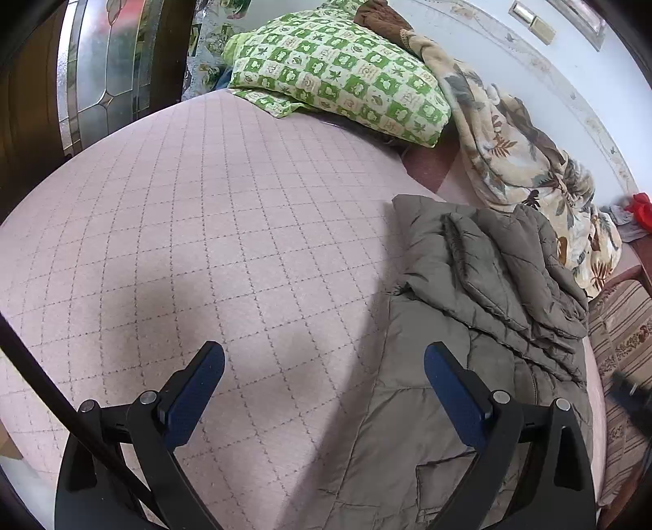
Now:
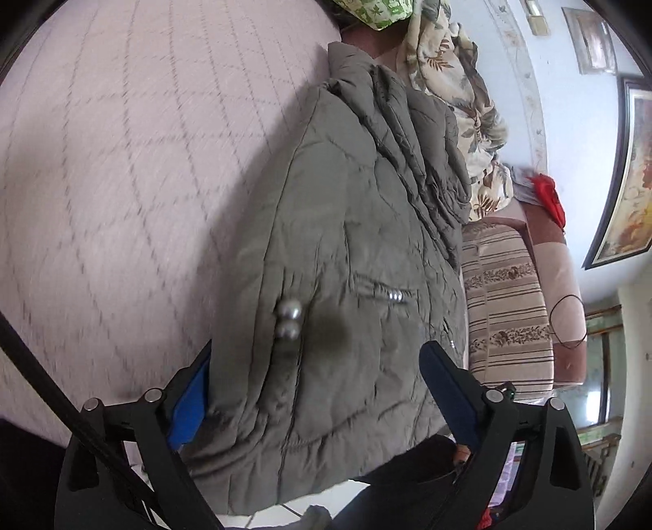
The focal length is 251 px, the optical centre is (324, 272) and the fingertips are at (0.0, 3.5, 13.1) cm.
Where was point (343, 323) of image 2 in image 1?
out of view
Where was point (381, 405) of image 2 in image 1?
out of view
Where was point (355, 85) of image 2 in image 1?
[426, 279]
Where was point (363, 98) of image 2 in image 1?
[439, 290]
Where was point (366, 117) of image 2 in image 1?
[448, 310]
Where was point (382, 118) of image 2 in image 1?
[466, 297]
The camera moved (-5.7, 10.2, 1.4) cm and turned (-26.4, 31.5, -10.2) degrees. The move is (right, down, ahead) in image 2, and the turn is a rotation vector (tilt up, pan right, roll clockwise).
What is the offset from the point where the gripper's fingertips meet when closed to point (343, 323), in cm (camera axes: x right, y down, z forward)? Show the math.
Match in image 1: out of view, so can't triangulate
Depth: about 14.4 cm
Right of the camera = (x - centre x) * depth / focal length = (343 - 324) * 14.4 / 251 = 1.1 cm
Down from the camera = (y - centre y) * depth / focal length = (323 - 272) * 14.4 / 251 = 2.9 cm
Offset = (right, down, depth) - fingertips = (1.1, 2.9, 14.4) - (0.0, 3.5, 13.1) = (1.1, -0.6, 1.3) cm
If I closed now, would that point be between the fingertips? maybe
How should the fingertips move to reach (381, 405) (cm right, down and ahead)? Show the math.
Match in image 1: out of view, so can't triangulate
Depth: about 16.1 cm
Right of the camera: about 4.1 cm
Down from the camera: about 9.6 cm
Offset = (right, down, depth) - fingertips = (4.1, 9.6, 16.1) - (0.0, 3.5, 13.1) = (4.1, 6.1, 3.0) cm
If I closed now, would that point be between the fingertips? no
